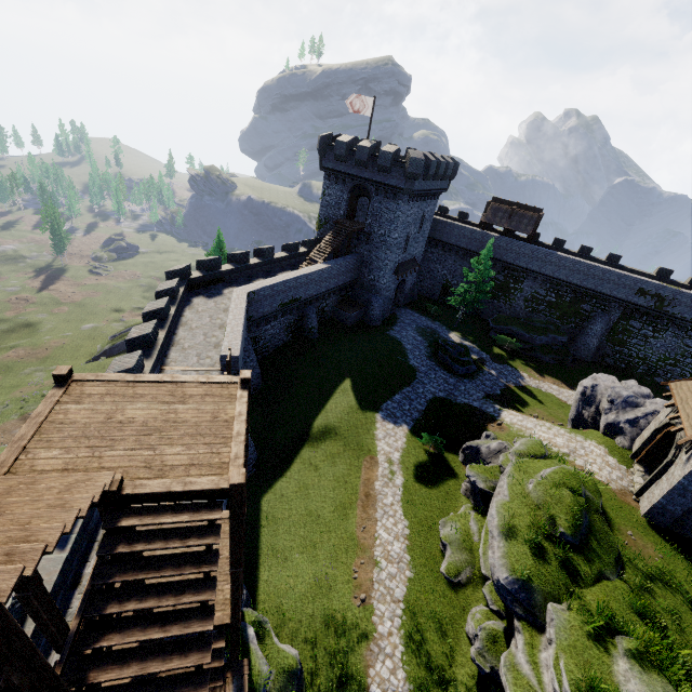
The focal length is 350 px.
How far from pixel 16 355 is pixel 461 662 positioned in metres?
71.6

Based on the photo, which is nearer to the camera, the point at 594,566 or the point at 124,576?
the point at 124,576

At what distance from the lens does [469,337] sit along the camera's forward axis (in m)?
40.2

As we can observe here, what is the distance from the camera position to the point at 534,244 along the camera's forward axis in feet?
143

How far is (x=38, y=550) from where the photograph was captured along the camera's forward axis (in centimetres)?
380

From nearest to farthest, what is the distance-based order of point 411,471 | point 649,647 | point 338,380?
point 649,647, point 411,471, point 338,380

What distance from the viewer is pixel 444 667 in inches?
559

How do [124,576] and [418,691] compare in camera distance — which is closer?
[124,576]

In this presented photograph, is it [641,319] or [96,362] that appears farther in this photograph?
[96,362]

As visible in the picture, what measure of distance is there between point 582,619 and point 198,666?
1366 centimetres

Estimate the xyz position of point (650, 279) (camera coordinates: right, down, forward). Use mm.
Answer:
(31944, -6979, 36312)

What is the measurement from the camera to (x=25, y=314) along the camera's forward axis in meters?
66.1

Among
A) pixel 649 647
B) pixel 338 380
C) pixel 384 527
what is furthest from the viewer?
pixel 338 380

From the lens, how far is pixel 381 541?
59.9ft

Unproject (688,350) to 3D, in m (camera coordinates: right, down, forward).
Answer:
(36.07, 0.51, 36.47)

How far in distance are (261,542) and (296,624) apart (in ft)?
15.3

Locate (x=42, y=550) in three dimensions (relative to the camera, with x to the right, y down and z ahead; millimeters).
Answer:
(-3344, 2259, 3814)

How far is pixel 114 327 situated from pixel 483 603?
7331 cm

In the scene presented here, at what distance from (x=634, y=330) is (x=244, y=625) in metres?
45.5

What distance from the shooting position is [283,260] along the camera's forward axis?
33.2m

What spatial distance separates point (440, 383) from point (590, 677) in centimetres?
2143

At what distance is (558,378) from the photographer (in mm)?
36094

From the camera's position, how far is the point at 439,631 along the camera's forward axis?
15195 mm
